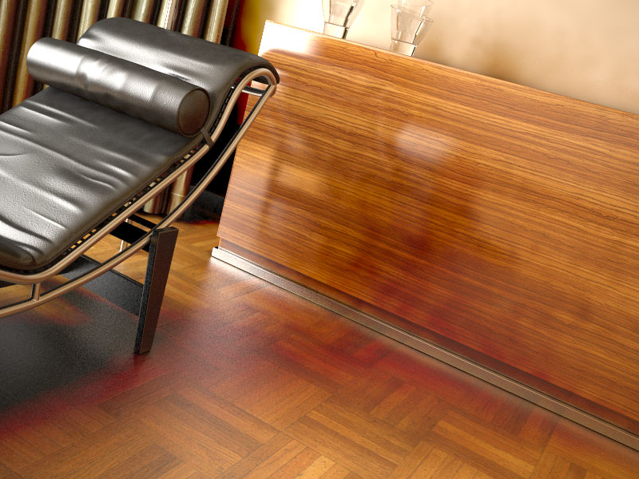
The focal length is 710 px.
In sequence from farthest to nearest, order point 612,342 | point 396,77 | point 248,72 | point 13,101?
point 13,101, point 396,77, point 612,342, point 248,72

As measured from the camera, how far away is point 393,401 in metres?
1.95

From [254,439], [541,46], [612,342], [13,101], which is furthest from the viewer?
[13,101]

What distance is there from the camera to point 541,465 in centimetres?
184

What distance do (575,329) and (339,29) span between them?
1.25 meters

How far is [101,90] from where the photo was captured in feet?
5.88

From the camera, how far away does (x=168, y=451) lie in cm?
151

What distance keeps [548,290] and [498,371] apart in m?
0.32

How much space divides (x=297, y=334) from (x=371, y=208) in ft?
1.55

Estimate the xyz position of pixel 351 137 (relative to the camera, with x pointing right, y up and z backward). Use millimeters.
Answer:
(105, 337, -2317)

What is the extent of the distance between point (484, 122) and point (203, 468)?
4.13ft

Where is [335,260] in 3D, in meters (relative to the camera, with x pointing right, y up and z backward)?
(0.06, -0.07, -2.41)

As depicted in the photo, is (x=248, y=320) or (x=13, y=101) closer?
(x=248, y=320)

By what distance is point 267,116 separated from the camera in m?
2.46

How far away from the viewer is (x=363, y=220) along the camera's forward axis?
2.34m

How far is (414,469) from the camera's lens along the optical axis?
65.8 inches

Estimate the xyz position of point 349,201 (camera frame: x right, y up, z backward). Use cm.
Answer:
(10, 13, -235)

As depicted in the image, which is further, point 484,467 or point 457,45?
point 457,45

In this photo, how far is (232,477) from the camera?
58.2 inches

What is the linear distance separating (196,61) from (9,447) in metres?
1.03

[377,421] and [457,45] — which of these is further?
[457,45]

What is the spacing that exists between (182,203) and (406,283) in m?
0.82

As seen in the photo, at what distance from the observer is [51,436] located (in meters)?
1.46
